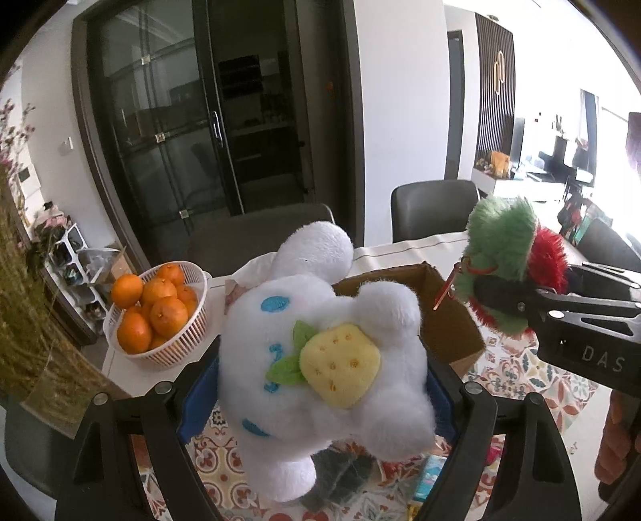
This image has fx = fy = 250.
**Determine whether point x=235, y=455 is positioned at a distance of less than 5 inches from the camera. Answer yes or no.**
No.

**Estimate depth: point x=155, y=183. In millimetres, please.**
About 1179 millimetres.

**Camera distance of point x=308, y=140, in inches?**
About 53.8 inches.

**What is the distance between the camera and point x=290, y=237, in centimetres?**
About 13.3 centimetres.

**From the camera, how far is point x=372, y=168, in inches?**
About 51.7 inches.

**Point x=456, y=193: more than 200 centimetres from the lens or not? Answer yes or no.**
No.

